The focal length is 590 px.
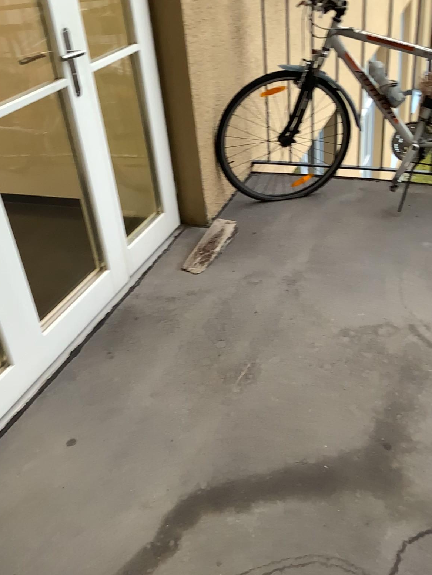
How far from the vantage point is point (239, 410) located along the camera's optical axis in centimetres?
190

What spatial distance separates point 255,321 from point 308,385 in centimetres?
40

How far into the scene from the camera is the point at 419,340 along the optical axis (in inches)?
82.4

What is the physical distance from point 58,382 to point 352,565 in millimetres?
1138

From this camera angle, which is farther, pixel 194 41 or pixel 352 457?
pixel 194 41

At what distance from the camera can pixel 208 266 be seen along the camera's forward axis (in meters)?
2.66

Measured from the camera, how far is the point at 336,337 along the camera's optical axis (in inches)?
84.8

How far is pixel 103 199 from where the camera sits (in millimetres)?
2274

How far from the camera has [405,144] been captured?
2841mm

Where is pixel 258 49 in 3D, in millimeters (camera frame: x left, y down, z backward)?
(-230, -1281, -3116)

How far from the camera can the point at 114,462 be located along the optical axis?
1.76m

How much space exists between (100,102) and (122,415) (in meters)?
1.69

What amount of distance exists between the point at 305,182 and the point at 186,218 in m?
0.73

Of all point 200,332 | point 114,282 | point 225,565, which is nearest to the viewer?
point 225,565

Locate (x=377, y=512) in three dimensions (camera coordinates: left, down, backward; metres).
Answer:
(-0.41, 0.58, -1.55)

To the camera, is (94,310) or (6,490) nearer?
(6,490)

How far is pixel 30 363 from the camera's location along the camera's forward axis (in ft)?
6.58

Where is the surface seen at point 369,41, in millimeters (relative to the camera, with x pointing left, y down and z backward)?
(-711, -1139, -2687)

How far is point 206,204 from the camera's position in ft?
9.69

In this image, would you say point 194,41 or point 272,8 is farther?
point 272,8

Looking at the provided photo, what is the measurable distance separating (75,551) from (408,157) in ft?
7.44

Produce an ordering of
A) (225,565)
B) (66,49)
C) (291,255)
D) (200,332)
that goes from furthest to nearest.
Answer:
1. (291,255)
2. (200,332)
3. (66,49)
4. (225,565)

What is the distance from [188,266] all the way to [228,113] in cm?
79
